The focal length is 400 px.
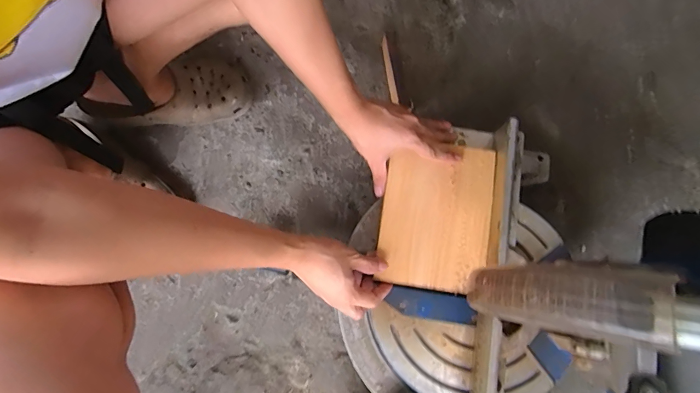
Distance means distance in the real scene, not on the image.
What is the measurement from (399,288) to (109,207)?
14.60 inches

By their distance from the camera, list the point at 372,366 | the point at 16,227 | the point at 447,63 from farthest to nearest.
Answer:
the point at 447,63 > the point at 372,366 > the point at 16,227

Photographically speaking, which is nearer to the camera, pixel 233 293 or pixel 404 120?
pixel 404 120

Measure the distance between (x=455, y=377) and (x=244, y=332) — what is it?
0.315m

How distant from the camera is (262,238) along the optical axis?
40.8cm

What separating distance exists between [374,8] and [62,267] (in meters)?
0.643

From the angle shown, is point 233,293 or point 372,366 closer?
point 372,366

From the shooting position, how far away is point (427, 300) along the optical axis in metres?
0.544

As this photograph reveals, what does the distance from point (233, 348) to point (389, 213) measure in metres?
0.318

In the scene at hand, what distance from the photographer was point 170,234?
330mm

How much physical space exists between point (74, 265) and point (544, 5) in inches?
31.41

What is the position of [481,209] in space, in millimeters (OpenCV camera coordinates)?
(178, 17, 540)

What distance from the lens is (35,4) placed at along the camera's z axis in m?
0.252

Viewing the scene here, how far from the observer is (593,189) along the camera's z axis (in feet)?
2.152

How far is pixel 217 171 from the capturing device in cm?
65.5

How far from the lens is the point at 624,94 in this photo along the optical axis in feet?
2.281

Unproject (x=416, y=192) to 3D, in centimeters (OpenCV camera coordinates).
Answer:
(9.1, -0.5, 54.8)

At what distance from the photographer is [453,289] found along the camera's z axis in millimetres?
522

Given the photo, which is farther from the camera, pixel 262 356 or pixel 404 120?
pixel 262 356

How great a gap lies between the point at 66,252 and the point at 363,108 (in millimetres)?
338

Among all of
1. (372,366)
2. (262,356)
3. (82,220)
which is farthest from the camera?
(262,356)

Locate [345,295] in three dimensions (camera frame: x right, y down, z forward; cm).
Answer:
(-0.5, 11.6, 46.8)

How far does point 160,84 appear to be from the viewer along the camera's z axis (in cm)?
56.1
